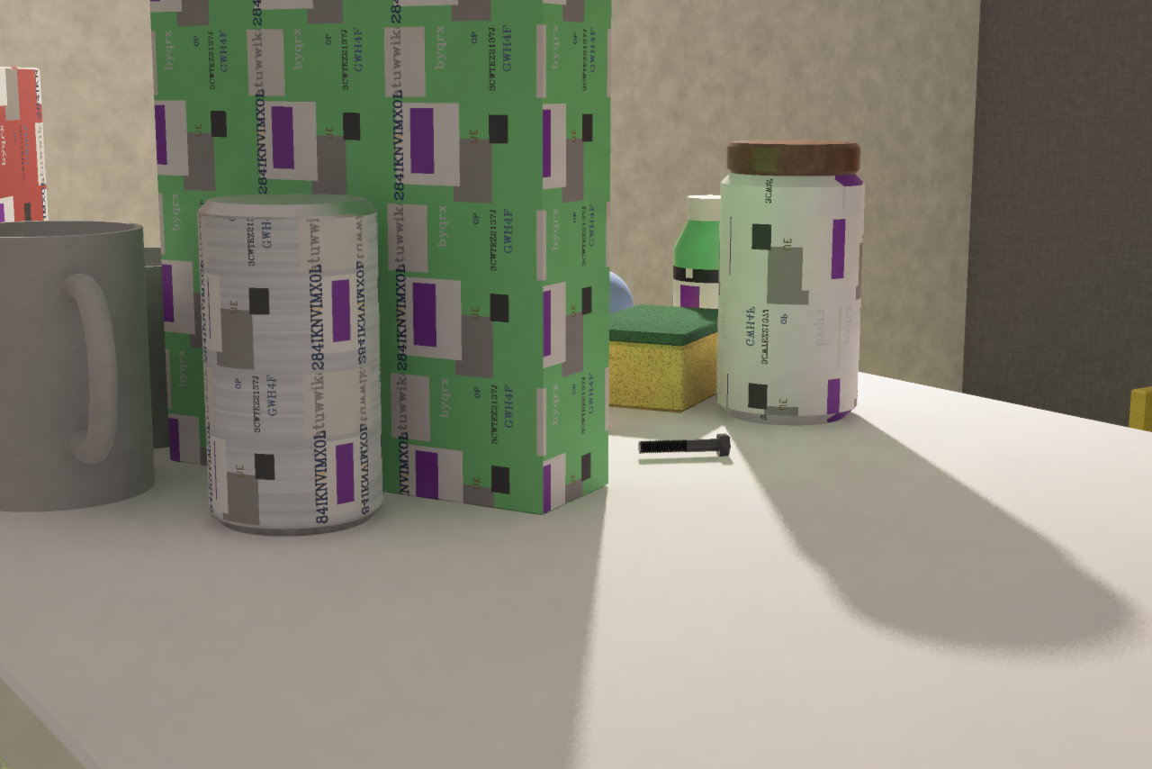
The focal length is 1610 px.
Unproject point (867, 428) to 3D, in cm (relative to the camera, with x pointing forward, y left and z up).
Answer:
(78.6, -14.2, -2.1)

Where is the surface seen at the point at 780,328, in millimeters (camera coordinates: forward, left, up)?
(778, -99, 27)

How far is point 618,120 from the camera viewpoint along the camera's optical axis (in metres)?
4.383

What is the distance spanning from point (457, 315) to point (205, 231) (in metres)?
0.103

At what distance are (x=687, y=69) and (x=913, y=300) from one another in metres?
1.144

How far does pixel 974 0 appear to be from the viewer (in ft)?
16.475

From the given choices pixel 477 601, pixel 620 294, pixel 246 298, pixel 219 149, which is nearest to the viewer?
pixel 477 601

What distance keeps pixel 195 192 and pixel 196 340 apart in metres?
0.064

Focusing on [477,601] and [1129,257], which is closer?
[477,601]

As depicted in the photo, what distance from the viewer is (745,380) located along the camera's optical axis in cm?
79.1

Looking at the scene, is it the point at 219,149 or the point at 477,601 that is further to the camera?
the point at 219,149

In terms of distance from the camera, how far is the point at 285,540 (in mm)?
590

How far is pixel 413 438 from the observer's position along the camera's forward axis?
0.648 m

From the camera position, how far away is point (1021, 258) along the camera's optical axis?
4998 mm

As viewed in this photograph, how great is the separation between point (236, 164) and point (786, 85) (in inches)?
163.32

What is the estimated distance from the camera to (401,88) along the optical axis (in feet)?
2.047

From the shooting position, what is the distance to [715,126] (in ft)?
14.962
